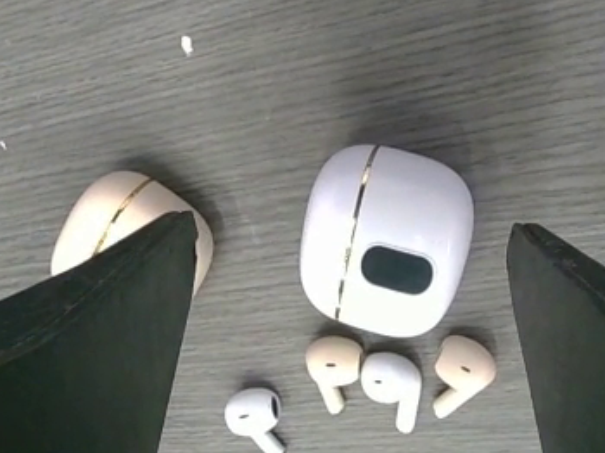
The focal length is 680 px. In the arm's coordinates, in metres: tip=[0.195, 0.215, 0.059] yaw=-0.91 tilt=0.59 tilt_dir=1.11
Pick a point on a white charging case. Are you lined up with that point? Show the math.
White charging case: at (388, 227)
Spot straight below the gripper: (378, 200)
Gap right in the image ~ 0.003 m
Gap up in the image ~ -0.006 m
Image right, in the arm's axes = (cos(yaw), sin(yaw)) = (cos(-0.91), sin(-0.91)) = (0.614, -0.790)
Image up, in the arm's axes = (-sin(yaw), cos(yaw)) = (0.790, 0.614)
Move = gap right * image right + gap up * image up = 0.003 * (0.614, -0.790) + (-0.006) * (0.790, 0.614) = (-0.003, -0.006) m
Goal = tip + move = (0.195, 0.215) + (-0.003, -0.006) = (0.192, 0.209) m
Distance to move = sqrt((-0.003)**2 + (-0.006)**2) = 0.007 m
Lined up (within 0.02 m)? 0.007 < 0.02, so yes
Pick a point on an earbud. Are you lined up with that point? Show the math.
Earbud: at (388, 377)
Spot straight below the gripper: (378, 200)
Gap right in the image ~ 0.000 m
Gap up in the image ~ -0.063 m
Image right, in the arm's axes = (cos(yaw), sin(yaw)) = (cos(-0.91), sin(-0.91)) = (0.614, -0.790)
Image up, in the arm's axes = (-sin(yaw), cos(yaw)) = (0.790, 0.614)
Move = gap right * image right + gap up * image up = 0.000 * (0.614, -0.790) + (-0.063) * (0.790, 0.614) = (-0.050, -0.039) m
Goal = tip + move = (0.195, 0.215) + (-0.050, -0.039) = (0.145, 0.176) m
Distance to move = sqrt((-0.050)**2 + (-0.039)**2) = 0.063 m
Lined up (within 0.02 m)? 0.063 >= 0.02, so no
